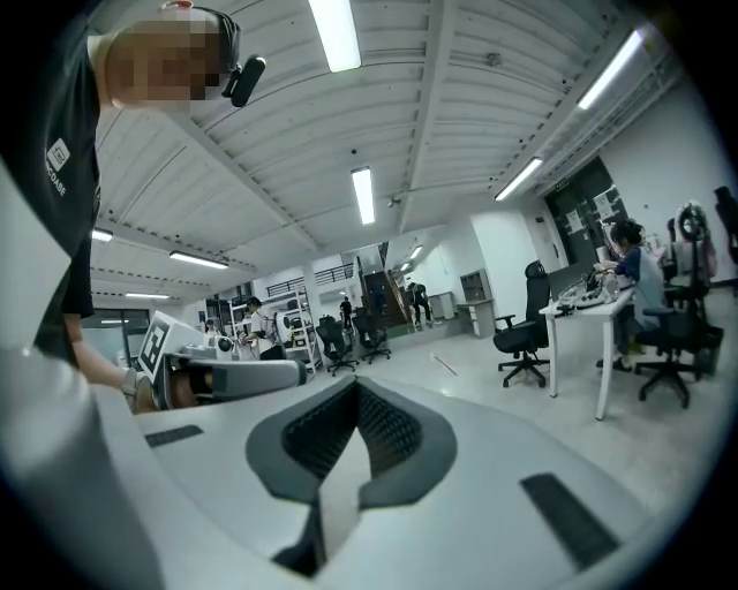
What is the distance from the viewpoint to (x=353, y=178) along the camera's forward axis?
1600 millimetres

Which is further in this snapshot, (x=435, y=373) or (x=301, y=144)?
(x=435, y=373)

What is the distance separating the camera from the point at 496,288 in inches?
107.67

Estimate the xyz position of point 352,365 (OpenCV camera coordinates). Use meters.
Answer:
(-0.170, 1.382, 3.291)

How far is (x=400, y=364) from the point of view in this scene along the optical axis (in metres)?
2.83

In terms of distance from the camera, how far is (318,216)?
104.34 inches

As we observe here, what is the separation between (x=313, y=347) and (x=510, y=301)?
13.622 ft

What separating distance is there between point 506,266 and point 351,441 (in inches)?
145.05

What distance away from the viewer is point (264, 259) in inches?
153.53

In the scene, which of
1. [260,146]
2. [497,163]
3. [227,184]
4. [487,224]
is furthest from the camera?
[487,224]

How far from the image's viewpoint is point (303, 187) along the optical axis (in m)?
2.04

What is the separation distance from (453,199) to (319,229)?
9.089ft

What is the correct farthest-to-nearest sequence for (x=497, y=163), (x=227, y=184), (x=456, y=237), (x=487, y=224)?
(x=456, y=237), (x=487, y=224), (x=497, y=163), (x=227, y=184)

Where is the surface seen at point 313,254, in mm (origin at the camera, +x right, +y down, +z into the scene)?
(-1149, -1000, 4053)

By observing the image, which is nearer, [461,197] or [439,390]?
[439,390]

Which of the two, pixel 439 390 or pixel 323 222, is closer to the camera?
pixel 439 390

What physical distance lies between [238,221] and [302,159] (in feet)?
4.80

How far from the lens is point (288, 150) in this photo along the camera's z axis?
56.27 inches

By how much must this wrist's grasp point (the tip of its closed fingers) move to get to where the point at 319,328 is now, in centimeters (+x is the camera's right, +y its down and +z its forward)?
(-73.0, 54.8, 296.2)

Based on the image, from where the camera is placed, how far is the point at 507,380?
4.189 ft

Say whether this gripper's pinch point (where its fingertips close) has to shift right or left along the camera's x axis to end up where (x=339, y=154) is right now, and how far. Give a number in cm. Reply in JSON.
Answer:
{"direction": "left", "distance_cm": 23.5}

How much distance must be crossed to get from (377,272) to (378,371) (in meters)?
2.55

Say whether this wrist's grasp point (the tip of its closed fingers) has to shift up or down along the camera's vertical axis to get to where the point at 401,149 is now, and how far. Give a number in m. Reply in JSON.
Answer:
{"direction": "up", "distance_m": 1.819}

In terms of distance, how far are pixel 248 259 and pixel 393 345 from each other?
3873mm

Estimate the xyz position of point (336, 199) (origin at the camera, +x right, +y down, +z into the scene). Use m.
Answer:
(-0.382, -1.477, 2.478)

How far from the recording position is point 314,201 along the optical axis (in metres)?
2.38

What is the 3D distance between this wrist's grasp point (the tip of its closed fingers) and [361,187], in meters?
2.09
